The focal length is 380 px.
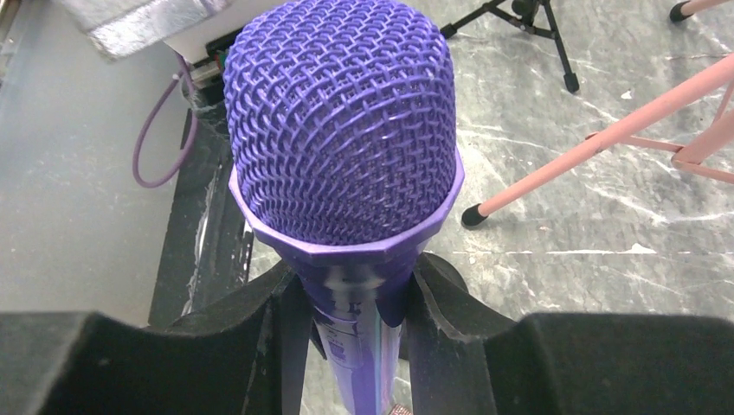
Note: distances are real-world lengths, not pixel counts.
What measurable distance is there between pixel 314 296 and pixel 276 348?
0.02 m

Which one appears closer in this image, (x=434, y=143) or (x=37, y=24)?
(x=434, y=143)

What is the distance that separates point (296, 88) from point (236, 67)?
0.01 m

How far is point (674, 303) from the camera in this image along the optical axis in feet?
1.15

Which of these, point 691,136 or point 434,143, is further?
point 691,136

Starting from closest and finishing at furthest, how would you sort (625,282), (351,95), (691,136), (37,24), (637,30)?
(351,95), (625,282), (691,136), (637,30), (37,24)

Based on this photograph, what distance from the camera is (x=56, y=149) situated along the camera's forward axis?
0.56 m

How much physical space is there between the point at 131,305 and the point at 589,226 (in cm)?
53.0

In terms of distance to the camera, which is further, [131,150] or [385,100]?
[131,150]

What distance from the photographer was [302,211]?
7.1cm

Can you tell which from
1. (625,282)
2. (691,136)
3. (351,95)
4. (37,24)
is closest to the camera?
(351,95)

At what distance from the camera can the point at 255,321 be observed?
7.5cm

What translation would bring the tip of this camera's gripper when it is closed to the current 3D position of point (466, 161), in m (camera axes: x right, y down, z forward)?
(0.113, -0.070, 0.284)

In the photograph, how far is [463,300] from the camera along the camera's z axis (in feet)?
0.29

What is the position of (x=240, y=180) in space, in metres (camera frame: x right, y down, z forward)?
(-0.027, -0.005, 0.077)

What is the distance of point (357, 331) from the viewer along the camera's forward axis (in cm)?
11.3

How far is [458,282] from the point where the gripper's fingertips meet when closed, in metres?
0.26

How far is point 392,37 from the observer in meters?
0.07

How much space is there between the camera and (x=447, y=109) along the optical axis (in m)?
0.07

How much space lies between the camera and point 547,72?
44.9 cm

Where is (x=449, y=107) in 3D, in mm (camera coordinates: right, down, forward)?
(15, -19, 73)

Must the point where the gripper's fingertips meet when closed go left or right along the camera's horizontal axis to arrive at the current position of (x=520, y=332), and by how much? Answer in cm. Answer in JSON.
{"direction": "right", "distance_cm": 2.0}

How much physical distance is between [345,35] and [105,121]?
63.9cm

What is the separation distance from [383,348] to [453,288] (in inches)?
1.71

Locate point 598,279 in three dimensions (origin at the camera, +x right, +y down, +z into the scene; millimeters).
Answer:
(222, 73, 368)

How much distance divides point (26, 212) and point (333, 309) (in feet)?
2.12

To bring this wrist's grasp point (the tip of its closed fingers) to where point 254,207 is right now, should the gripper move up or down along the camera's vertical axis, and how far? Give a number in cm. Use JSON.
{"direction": "up", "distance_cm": 1.8}
